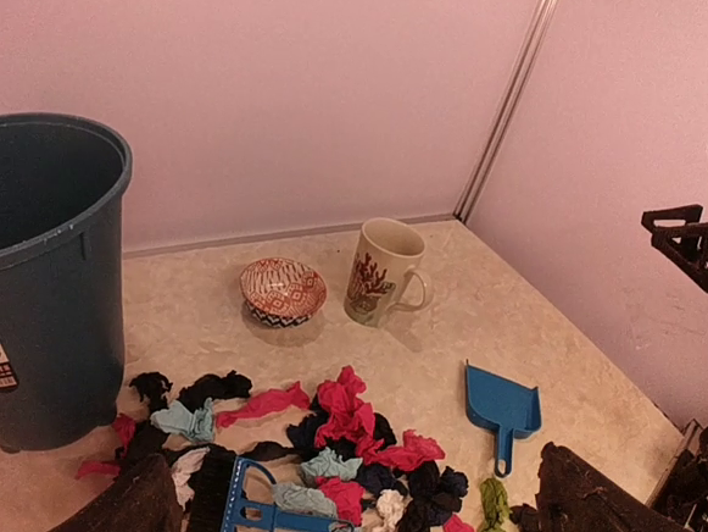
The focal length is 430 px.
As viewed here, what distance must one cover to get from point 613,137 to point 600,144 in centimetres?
3.5

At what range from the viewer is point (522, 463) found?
1.621 ft

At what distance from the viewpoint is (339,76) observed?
2.137 feet

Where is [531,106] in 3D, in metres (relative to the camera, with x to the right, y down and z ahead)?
(0.399, -0.357, 0.867)

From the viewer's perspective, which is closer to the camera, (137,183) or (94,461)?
(94,461)

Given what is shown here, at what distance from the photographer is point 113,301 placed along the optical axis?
331mm

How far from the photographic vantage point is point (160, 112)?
0.529 metres

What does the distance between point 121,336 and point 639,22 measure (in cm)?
97.9

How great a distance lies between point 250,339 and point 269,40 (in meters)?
0.418

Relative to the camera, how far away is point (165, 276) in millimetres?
599

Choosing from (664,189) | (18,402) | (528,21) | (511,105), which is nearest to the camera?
(18,402)

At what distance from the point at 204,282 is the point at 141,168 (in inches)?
7.58

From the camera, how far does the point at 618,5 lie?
0.636 metres

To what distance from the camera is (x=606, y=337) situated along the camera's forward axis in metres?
0.800

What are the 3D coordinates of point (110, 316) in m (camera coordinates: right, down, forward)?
(-0.209, 0.043, 0.328)

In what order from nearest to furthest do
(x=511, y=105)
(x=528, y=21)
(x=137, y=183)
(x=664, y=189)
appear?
1. (x=137, y=183)
2. (x=664, y=189)
3. (x=528, y=21)
4. (x=511, y=105)

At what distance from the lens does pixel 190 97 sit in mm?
541

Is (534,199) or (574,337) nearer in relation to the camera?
(574,337)

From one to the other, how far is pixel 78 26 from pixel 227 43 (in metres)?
0.206

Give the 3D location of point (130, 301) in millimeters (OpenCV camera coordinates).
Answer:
(-307, 49, 538)

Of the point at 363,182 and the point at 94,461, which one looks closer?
the point at 94,461

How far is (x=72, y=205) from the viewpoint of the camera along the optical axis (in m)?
0.368

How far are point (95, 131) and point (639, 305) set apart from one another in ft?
3.031
